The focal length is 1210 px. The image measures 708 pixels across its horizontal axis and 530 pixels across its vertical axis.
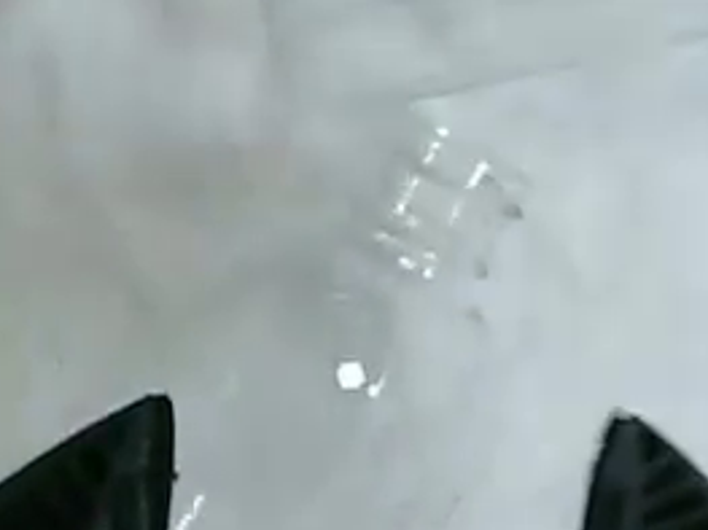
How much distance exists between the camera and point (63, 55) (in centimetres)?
16.2

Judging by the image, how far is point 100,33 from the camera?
0.161m

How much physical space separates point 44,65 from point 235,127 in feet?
0.089

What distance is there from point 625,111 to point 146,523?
0.268ft

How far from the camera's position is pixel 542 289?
16.4 centimetres

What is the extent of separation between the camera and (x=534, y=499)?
16.7cm

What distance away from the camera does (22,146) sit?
0.537 feet

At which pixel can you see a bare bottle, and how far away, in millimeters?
[440,213], 163 millimeters

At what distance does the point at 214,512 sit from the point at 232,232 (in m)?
0.040

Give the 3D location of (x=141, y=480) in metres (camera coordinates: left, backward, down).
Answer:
(0.022, -0.123, 0.022)

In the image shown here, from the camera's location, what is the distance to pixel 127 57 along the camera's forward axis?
16.2 cm

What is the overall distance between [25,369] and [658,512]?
92 mm

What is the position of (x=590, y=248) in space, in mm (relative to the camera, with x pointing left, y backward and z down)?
(-31, -163, -2)

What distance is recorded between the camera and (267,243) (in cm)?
16.4

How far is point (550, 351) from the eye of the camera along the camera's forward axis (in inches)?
6.49
